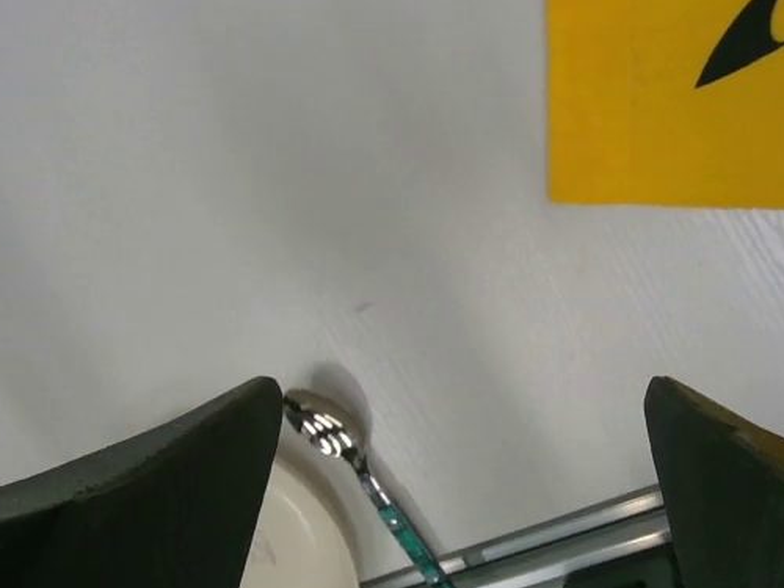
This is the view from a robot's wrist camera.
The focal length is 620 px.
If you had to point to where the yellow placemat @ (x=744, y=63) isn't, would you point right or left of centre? Left.
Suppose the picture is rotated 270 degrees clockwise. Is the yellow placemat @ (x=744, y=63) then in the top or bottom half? Top.
